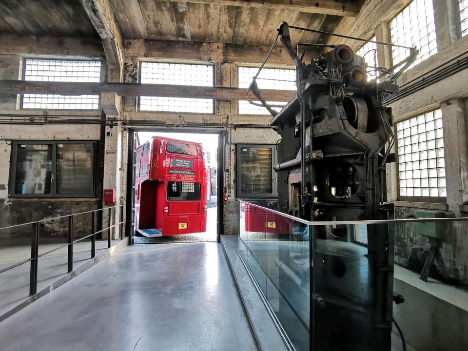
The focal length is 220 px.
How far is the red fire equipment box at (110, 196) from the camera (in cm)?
535.5
